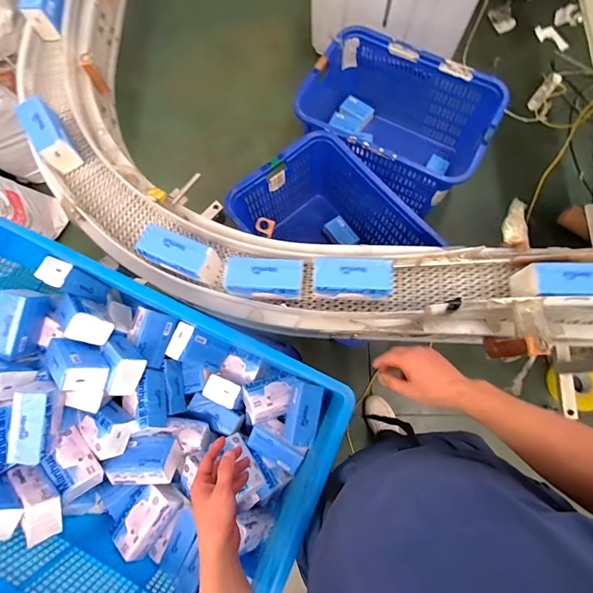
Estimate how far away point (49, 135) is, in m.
0.778
